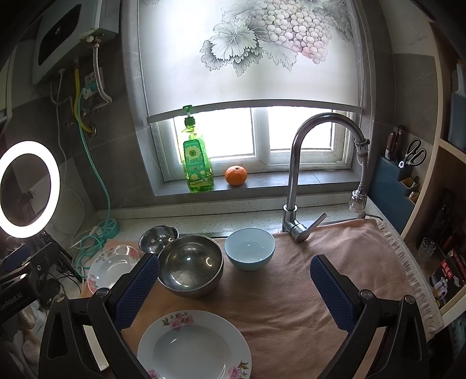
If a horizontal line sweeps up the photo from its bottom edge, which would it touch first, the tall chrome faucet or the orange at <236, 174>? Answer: the tall chrome faucet
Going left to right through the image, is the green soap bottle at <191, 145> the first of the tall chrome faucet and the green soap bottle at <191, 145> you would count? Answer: yes
